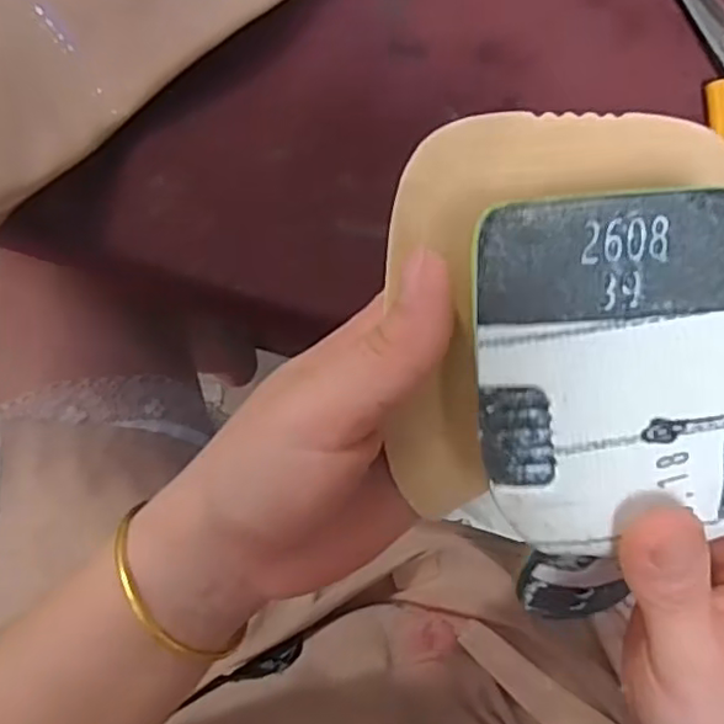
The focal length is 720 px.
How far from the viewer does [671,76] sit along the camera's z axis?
0.347m

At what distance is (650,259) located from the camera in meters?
0.172

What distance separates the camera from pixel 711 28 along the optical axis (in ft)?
1.131

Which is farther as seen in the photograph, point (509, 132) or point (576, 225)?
point (509, 132)

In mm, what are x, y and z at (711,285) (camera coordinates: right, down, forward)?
(86, -19, 174)

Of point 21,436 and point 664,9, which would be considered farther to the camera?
point 21,436

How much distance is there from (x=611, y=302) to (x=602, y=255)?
0.012 m

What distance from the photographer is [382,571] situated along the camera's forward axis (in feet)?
1.455

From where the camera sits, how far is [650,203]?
0.168 m

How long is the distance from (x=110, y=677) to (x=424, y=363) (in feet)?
0.475

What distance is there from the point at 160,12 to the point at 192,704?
1.041 feet

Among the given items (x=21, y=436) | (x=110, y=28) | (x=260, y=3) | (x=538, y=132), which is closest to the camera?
(x=538, y=132)

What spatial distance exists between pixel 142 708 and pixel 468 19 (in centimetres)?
32.0

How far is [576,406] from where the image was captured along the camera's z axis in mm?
186

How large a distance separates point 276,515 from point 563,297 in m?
0.095

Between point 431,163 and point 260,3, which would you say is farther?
point 260,3

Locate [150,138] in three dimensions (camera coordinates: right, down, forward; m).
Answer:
(-0.094, -0.100, 0.331)

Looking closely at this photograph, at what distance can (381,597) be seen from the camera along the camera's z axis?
44.2cm

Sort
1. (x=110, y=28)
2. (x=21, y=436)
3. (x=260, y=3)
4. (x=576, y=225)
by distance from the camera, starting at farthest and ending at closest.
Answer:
(x=21, y=436) > (x=260, y=3) > (x=110, y=28) > (x=576, y=225)

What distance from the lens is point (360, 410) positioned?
188 millimetres

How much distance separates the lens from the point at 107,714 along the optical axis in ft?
0.753

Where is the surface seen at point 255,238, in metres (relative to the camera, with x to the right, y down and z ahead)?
(-0.049, -0.057, 0.341)

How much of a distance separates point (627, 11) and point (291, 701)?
0.375m
